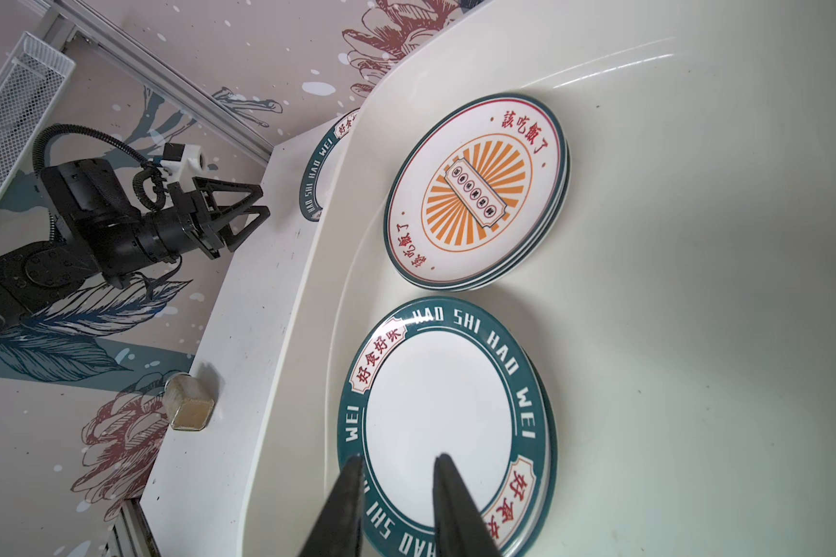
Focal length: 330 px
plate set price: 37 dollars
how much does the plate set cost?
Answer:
the plate set costs 37 dollars.
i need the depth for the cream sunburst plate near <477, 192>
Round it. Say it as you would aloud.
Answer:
Thirty centimetres.
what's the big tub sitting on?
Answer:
it's sitting on a white tabletop.
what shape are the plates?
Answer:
round and flat
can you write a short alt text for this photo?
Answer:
a robot's wrist view of patterned plates stacked in a large off-white tub, with a black robot arm off to the side.
